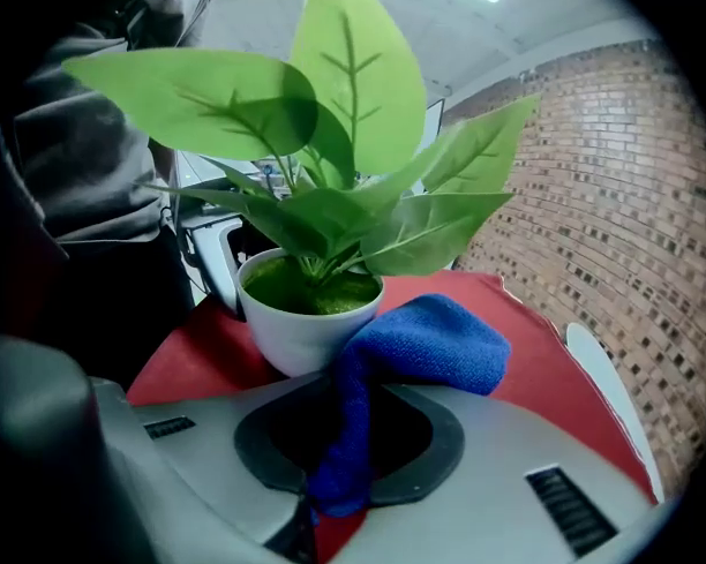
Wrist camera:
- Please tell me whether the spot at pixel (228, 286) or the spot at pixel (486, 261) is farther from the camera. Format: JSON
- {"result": "spot at pixel (486, 261)"}
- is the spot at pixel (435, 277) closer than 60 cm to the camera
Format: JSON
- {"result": true}
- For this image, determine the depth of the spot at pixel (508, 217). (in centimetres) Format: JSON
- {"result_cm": 125.3}
